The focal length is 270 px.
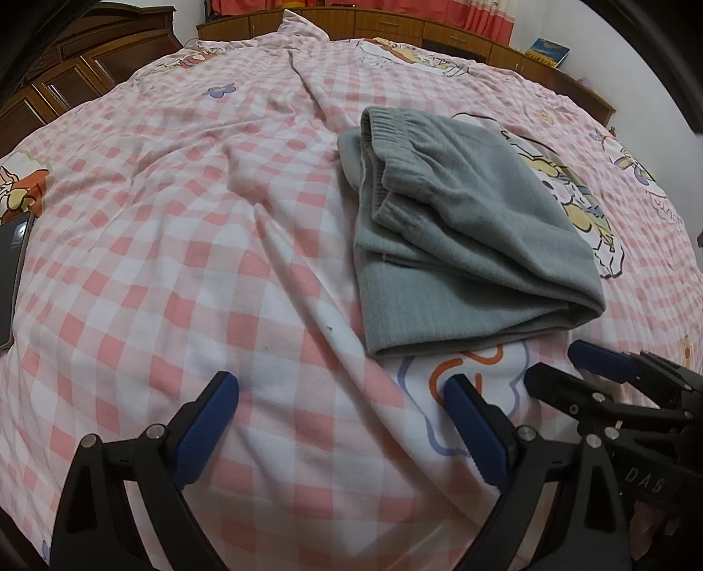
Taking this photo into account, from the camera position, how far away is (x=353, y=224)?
0.152 meters

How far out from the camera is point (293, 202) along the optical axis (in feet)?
0.498

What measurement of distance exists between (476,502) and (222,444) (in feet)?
0.373

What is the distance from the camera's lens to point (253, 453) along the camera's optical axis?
93 millimetres

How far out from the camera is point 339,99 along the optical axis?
0.282 m

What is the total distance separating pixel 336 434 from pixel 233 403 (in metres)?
0.043

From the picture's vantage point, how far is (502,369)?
0.110 m

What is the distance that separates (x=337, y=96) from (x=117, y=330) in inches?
13.99

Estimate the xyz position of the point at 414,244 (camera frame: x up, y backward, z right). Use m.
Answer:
(0.024, -0.113, 0.032)

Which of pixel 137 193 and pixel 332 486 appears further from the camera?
pixel 137 193

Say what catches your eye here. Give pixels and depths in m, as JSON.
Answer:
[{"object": "elastic waistband", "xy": [390, 128], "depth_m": 0.143}, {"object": "bed", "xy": [185, 246], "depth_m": 0.134}]

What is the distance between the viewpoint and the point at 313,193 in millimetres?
161

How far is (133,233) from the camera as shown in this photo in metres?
0.144

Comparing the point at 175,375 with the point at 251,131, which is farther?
the point at 251,131

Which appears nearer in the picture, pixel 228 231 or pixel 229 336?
pixel 229 336

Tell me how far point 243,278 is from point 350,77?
0.389 meters

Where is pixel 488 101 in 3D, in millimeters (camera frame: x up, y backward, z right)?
(363, -335, 270)

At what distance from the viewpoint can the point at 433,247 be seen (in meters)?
0.109
